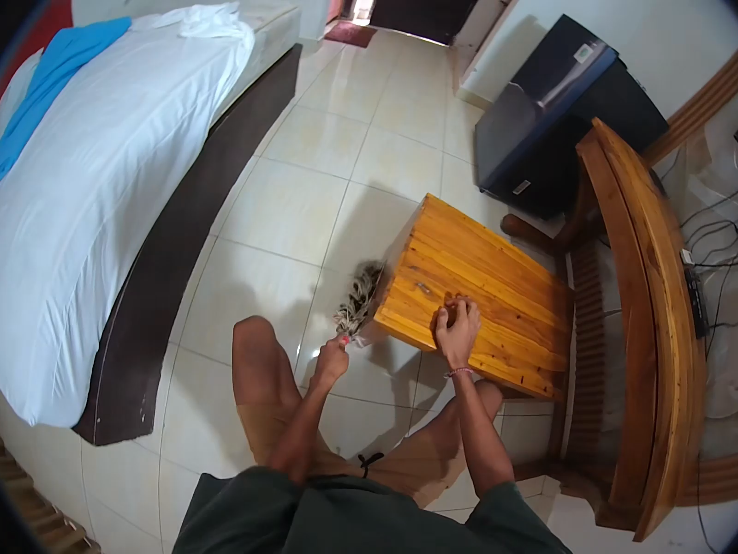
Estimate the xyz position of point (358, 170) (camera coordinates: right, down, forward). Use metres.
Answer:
(-0.047, -0.460, 1.165)

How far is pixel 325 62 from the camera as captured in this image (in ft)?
4.623

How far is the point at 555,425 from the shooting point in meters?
0.895

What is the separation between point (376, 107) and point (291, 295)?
45.64 inches

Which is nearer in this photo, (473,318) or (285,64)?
(473,318)

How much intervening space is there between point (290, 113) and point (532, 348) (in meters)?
1.413

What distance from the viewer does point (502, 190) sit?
1234 millimetres

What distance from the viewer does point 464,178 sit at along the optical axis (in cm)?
128.5

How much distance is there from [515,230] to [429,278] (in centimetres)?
87.8

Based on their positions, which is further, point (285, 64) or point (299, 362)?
point (285, 64)

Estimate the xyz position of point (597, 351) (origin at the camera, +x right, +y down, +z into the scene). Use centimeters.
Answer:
(99.2, 33.0, 90.9)

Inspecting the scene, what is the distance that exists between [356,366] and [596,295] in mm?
1130

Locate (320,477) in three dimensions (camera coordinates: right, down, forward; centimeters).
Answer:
(-9.4, 36.0, 41.3)

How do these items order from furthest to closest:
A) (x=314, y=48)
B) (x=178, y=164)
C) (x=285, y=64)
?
(x=314, y=48)
(x=285, y=64)
(x=178, y=164)

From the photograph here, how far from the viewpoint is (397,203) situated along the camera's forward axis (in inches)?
45.17

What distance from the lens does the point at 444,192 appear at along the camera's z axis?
120.6 cm

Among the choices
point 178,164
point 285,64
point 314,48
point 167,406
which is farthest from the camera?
point 314,48

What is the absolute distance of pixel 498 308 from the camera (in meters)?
0.659

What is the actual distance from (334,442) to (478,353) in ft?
1.771

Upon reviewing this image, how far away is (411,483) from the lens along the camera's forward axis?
50.7cm

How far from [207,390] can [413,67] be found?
7.779ft

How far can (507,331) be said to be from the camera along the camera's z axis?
641mm

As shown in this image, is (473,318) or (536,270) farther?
(536,270)
